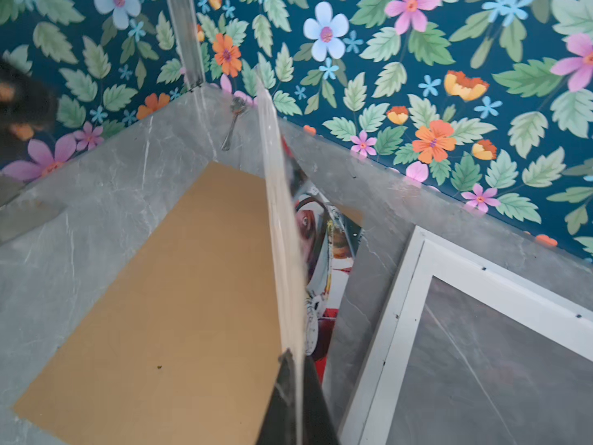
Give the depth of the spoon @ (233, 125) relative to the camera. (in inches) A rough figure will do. ~24 in
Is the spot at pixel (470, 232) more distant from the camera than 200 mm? yes
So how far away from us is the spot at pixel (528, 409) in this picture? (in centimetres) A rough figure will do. ~34 cm
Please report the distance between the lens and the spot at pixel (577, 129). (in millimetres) ~396 mm
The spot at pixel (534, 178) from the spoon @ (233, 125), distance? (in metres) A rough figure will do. ~0.58 m
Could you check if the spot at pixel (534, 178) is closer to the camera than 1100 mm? yes
